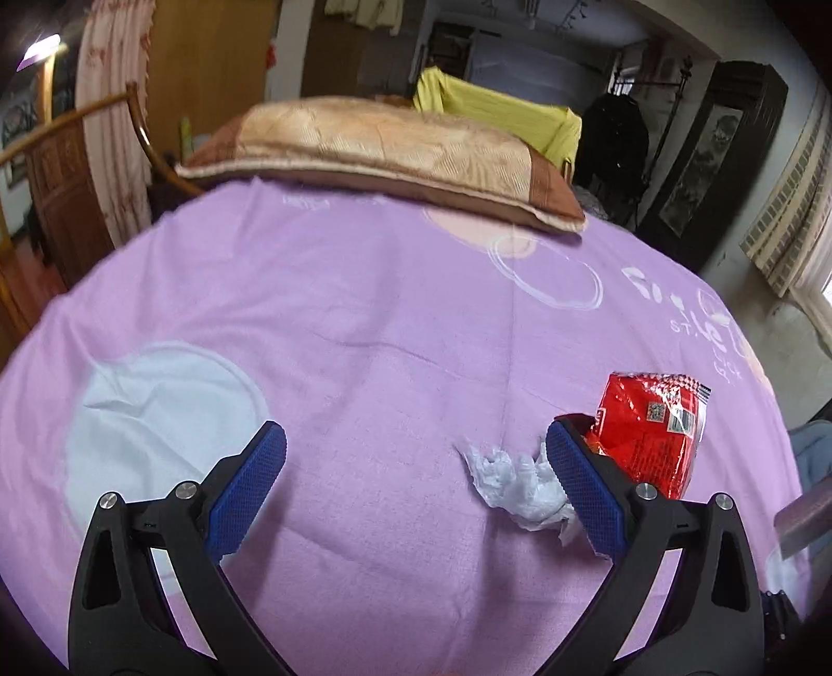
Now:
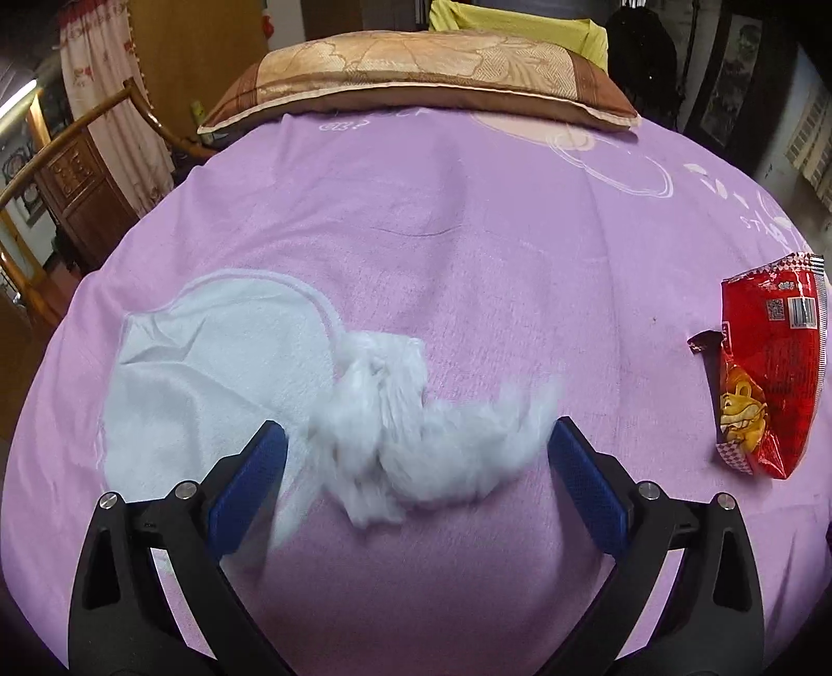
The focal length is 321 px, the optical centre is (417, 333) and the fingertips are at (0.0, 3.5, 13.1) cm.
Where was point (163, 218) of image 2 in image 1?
[132, 263]
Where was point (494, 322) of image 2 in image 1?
[391, 433]
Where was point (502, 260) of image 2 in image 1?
[410, 377]
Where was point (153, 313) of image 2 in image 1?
[115, 365]
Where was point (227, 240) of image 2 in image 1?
[184, 310]
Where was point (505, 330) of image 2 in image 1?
[399, 440]
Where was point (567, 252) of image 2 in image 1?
[472, 372]
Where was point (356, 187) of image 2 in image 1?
[301, 281]
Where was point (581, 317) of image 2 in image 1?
[470, 431]
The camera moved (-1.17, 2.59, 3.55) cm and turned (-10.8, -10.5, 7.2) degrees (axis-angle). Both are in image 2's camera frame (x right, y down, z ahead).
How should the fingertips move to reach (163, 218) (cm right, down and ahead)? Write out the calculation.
Match in image 1: (132, 263)
Lens distortion: too large to triangulate
Estimated depth ≈ 20.0 cm
Right of the camera ≈ -22.1 cm
Down from the camera ≈ -10.0 cm
From the fingertips = (right, down, depth) - fingertips = (-22.1, -10.0, 20.0) - (0.0, 3.5, 13.1) = (-22.1, -13.5, 6.9) cm
Between the fingers? no
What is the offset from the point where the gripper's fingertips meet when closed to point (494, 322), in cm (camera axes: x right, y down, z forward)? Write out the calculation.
Match in image 1: (391, 433)
Lens distortion: too large to triangulate
Estimated depth ≈ 13.8 cm
Right of the camera = (x - centre x) × depth / focal length = (494 - 417) × 13.8 / 321 = 3.3 cm
Down from the camera = (y - centre y) × depth / focal length = (322 - 333) × 13.8 / 321 = -0.5 cm
From the fingertips = (right, down, depth) - fingertips = (3.3, -0.5, 13.8) - (0.0, 3.5, 13.1) = (3.3, -4.0, 0.7) cm
Between the fingers? no
